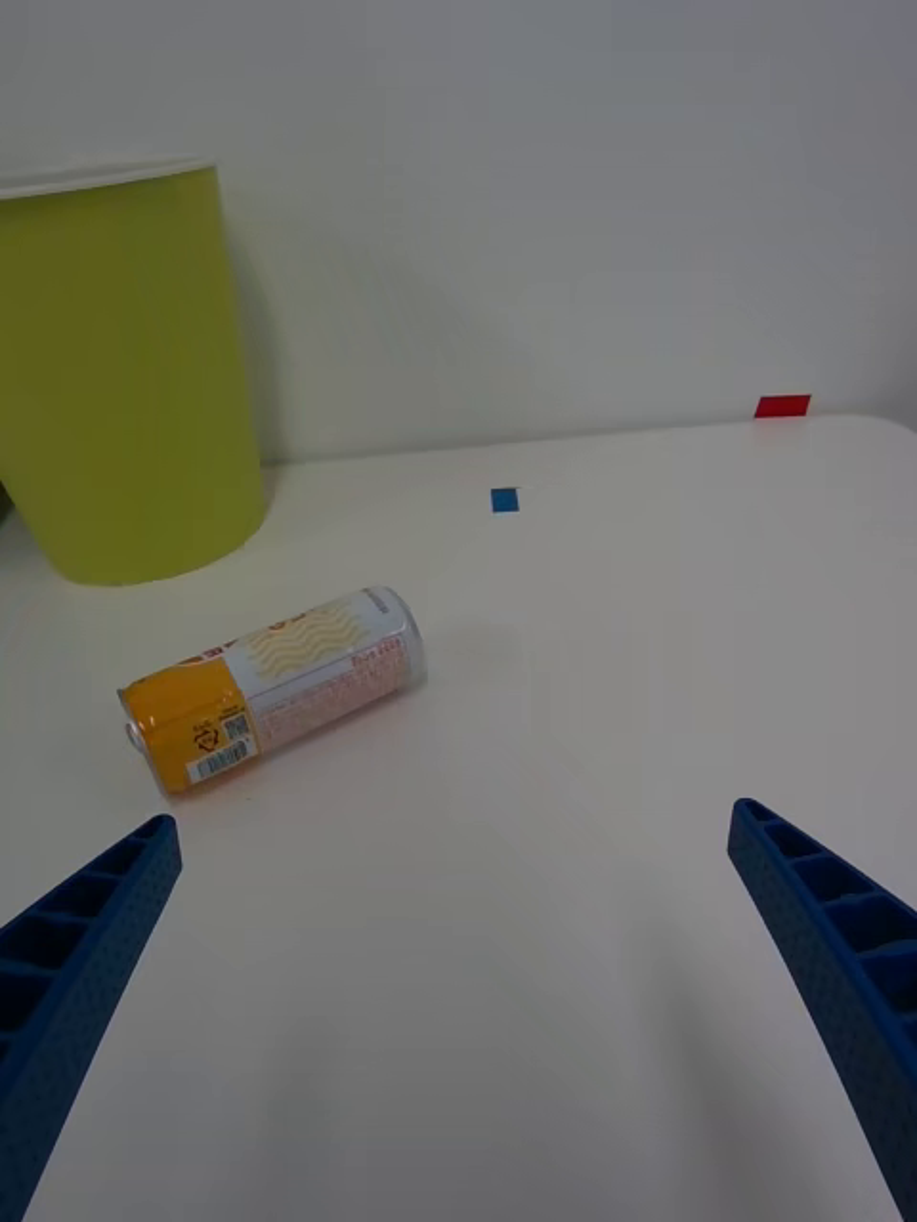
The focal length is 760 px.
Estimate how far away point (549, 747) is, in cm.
34.4
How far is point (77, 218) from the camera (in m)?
0.354
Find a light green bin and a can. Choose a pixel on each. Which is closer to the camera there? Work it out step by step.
Light green bin: at (130, 375), depth ≈ 41.1 cm
Can: at (270, 686), depth ≈ 32.7 cm
Comparison: 32.7 < 41.1
Answer: can
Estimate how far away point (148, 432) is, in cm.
43.4
